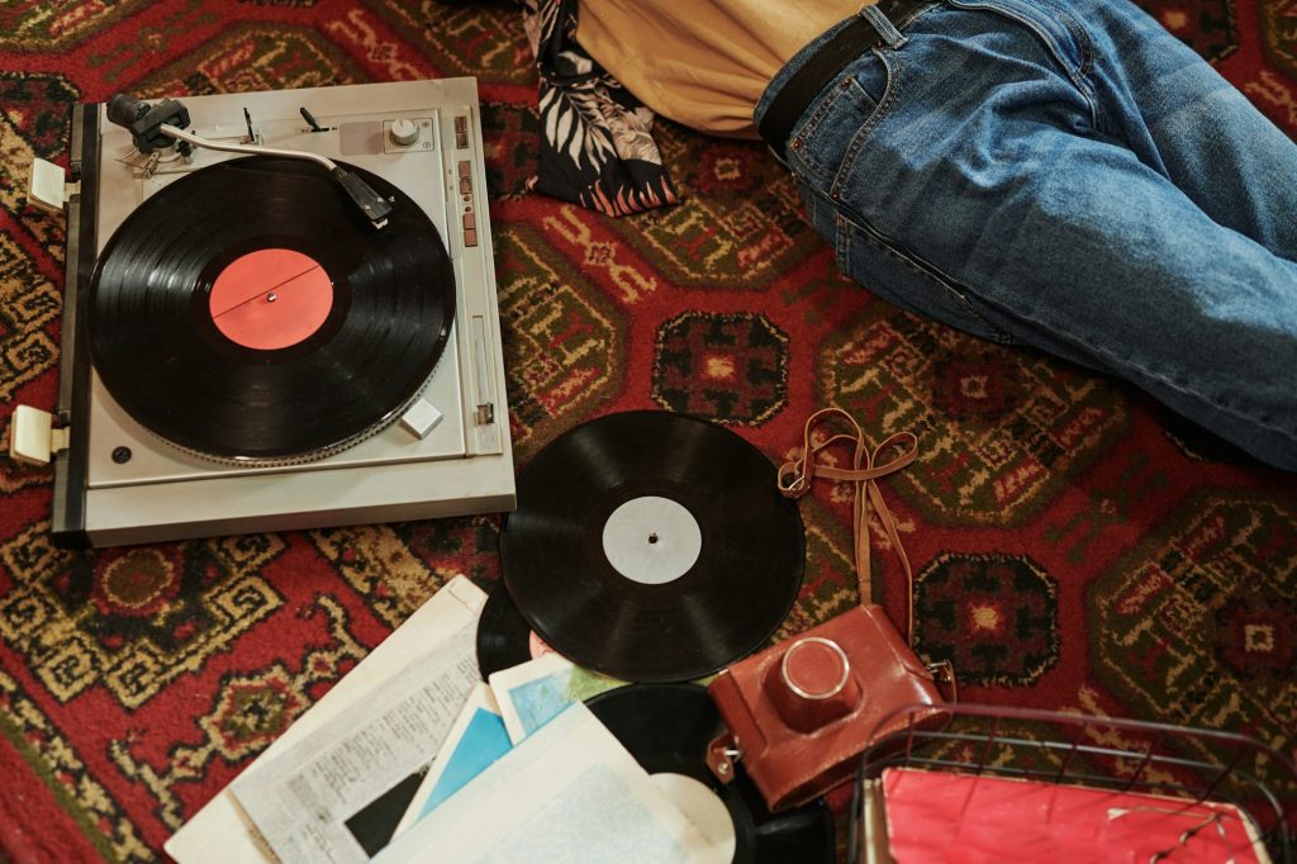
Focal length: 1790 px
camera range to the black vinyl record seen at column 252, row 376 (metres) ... 1.45
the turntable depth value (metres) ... 1.48
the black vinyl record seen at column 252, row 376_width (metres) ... 0.30
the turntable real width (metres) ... 0.45
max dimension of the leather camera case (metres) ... 0.18
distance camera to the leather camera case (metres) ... 1.35
